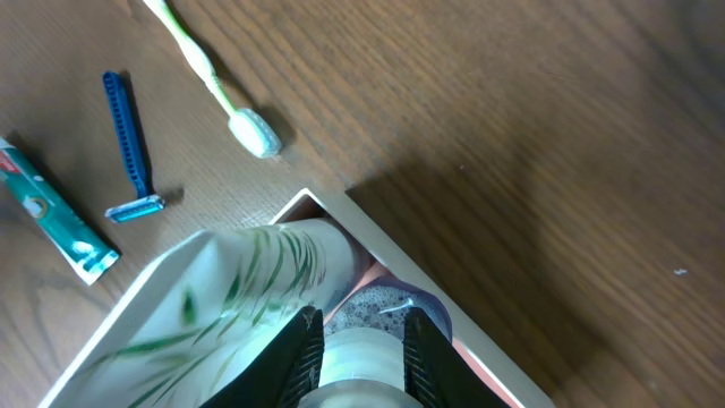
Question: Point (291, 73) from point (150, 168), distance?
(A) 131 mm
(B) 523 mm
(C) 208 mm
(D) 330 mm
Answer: (A)

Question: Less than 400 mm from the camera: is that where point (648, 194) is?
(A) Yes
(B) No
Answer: (A)

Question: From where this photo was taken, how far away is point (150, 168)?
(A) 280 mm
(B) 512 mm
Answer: (A)

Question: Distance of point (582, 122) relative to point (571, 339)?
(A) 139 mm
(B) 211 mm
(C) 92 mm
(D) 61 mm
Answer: (A)

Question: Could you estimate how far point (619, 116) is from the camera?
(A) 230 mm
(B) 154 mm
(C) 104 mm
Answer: (A)

